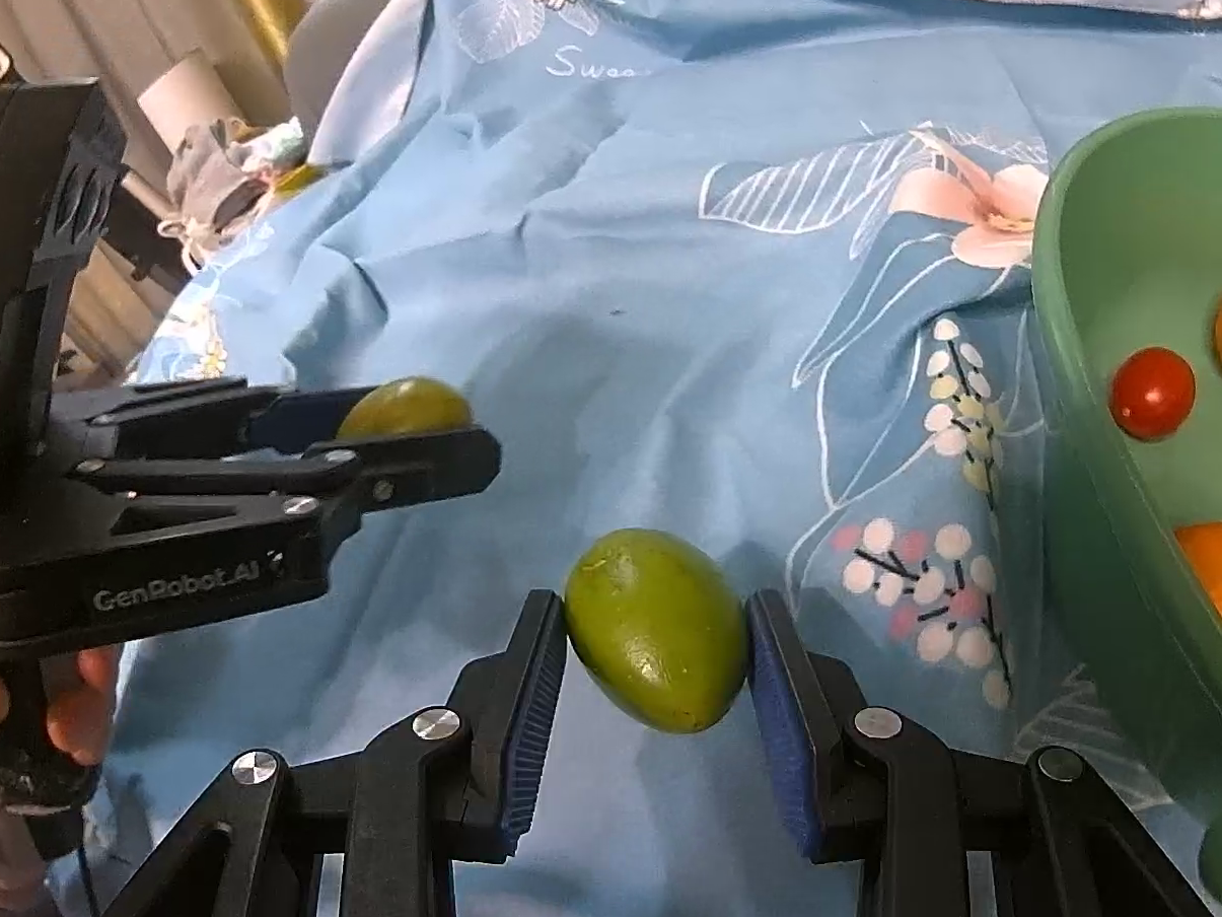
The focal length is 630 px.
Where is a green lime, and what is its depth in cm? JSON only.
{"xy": [655, 621], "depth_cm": 10.3}
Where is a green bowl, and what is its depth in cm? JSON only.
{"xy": [1162, 209], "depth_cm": 12.5}
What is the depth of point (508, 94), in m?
0.444
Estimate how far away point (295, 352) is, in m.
0.265
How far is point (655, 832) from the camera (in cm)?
12.3
